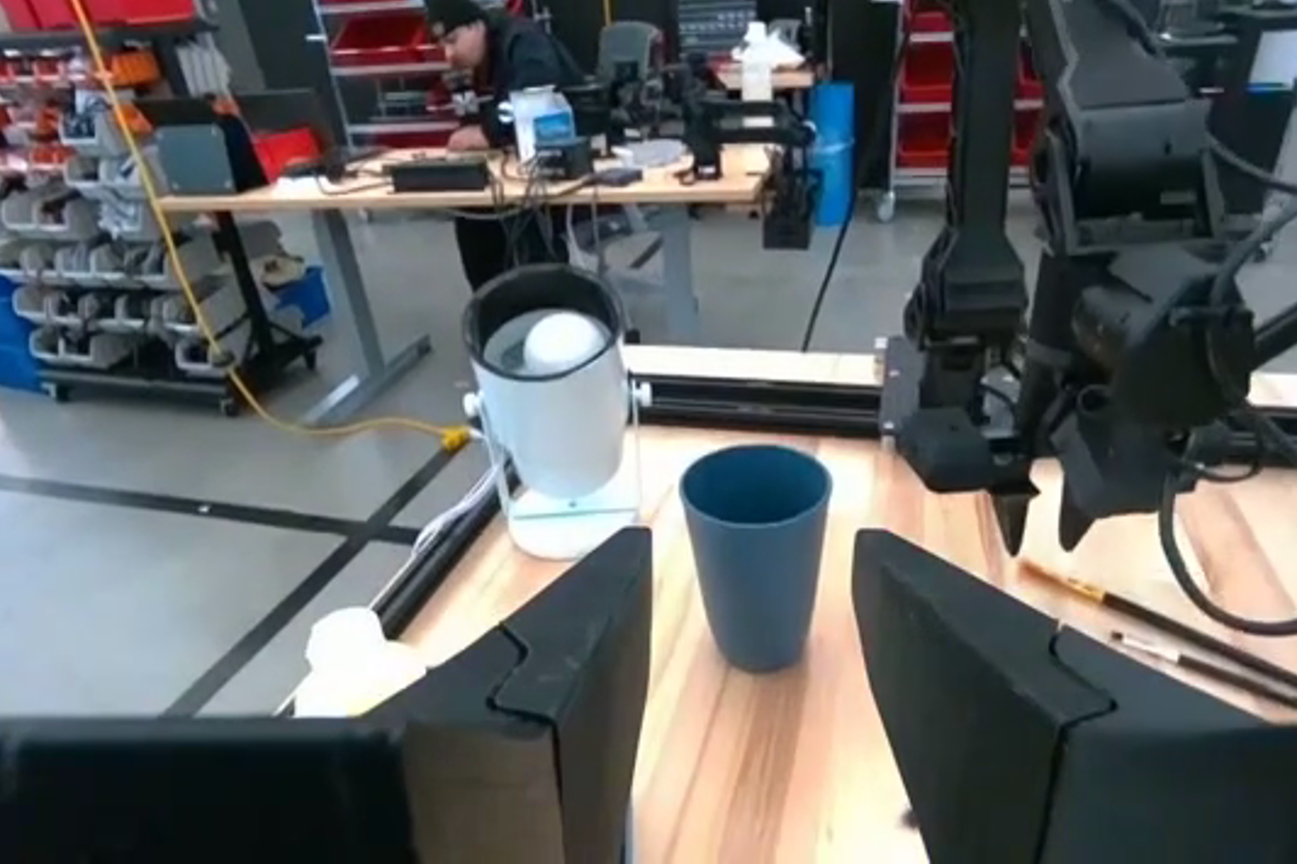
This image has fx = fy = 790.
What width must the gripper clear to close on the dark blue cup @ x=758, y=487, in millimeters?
67 millimeters or so.
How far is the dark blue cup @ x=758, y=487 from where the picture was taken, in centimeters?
I'd say 48.1 centimeters.
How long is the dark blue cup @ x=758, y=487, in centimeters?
around 13.4 centimeters
